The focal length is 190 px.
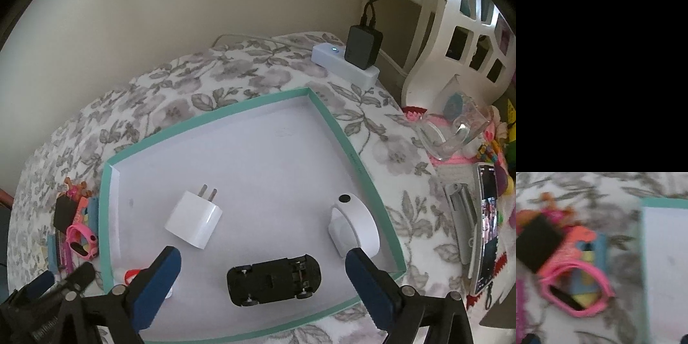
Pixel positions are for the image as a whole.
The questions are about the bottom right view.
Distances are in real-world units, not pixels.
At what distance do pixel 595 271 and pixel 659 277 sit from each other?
0.225 feet

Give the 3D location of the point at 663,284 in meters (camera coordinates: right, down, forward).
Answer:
(0.062, 0.026, 0.181)

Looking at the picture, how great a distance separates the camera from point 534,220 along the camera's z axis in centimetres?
17.2

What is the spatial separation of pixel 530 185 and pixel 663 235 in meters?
0.217

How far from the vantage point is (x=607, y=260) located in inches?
7.93

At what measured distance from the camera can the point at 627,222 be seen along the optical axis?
22.1cm

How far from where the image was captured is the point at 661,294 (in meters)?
0.177

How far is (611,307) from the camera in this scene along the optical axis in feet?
0.586

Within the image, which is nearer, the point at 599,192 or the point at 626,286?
the point at 626,286

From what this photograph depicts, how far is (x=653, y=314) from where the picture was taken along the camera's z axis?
0.553 ft

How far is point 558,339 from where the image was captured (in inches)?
6.63

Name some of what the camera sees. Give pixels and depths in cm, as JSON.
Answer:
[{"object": "pink watch", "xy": [578, 293], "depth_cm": 17.1}]

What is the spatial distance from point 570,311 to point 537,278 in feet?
0.198

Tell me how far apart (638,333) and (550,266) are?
0.107 metres

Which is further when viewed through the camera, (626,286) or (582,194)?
(582,194)

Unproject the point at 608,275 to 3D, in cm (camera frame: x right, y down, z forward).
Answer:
(0.6, 1.8, 19.0)

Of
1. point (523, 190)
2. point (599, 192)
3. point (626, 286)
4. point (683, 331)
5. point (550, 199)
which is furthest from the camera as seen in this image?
point (523, 190)

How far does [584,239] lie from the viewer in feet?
0.635
